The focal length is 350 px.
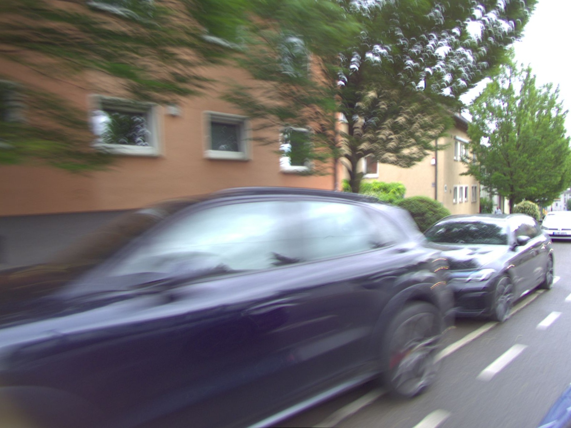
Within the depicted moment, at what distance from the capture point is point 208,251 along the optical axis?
140 inches

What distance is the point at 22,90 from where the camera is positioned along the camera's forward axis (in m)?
4.07

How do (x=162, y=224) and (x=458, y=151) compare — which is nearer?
(x=162, y=224)

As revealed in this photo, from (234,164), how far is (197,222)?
7.83 m

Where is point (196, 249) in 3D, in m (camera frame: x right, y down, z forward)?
(-0.86, 0.34, 3.48)

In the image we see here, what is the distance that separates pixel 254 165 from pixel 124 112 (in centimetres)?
516

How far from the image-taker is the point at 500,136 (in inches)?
802

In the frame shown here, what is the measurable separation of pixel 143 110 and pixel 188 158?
14.7 ft

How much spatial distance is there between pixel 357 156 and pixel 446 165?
15031mm

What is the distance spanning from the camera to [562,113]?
15684 millimetres

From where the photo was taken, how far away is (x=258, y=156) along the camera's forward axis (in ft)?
33.6

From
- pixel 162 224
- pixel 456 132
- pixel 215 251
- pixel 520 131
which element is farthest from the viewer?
pixel 456 132

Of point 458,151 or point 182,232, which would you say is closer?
point 182,232

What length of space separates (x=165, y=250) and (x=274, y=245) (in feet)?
3.83

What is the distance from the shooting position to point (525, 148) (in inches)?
673

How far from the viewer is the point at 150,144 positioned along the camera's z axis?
8.42 m

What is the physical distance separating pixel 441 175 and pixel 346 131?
648 inches

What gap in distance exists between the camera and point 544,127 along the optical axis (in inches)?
636

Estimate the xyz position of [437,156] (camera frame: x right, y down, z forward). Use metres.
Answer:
(8.76, -3.20, 20.12)

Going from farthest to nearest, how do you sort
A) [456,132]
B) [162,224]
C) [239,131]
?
[456,132] > [239,131] > [162,224]

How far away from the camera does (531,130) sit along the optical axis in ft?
53.7

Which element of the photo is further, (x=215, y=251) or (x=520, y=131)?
(x=520, y=131)

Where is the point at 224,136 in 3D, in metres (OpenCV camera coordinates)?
(-1.97, -2.42, 11.47)
